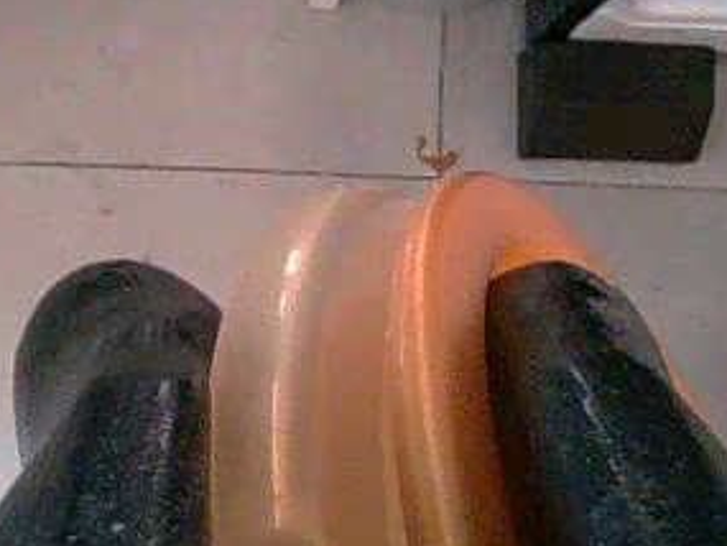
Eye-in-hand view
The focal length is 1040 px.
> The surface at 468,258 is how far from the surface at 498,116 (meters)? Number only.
0.588
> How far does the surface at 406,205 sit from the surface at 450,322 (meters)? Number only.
0.019
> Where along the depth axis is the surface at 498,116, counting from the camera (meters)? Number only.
0.665
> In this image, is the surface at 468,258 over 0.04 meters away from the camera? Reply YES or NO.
YES
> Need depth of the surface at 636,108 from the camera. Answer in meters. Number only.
0.649
